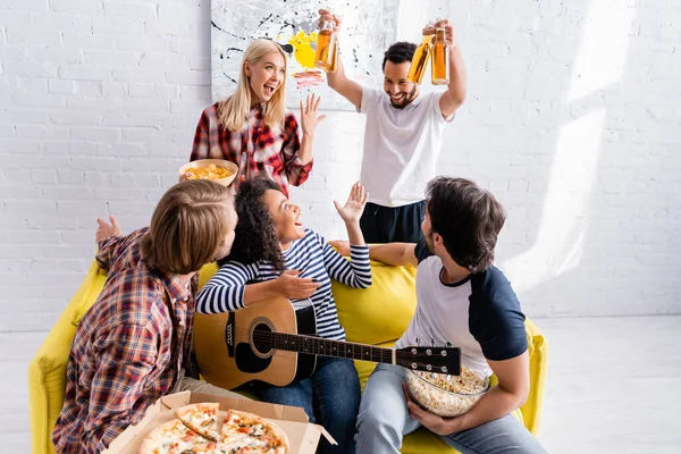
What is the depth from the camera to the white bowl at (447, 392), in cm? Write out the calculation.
Opposite edges: (407, 390), (489, 387)
True span across the view ≈ 22.9 cm
Span in the image = √((489 − 407)² + (390 − 387)²) = 82 px
Focal length ≈ 610 px
Distance from the camera = focal length × true span ÷ span in the image = 610 × 22.9 ÷ 82 = 170.4 cm
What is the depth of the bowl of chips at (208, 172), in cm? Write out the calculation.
Opposite edges: (181, 167), (237, 174)
True span across the view ≈ 21.0 cm
Span in the image = √((237 − 181)² + (174 − 167)²) = 56 px
Distance from the camera = focal length × true span ÷ span in the image = 610 × 21.0 ÷ 56 = 228.8 cm
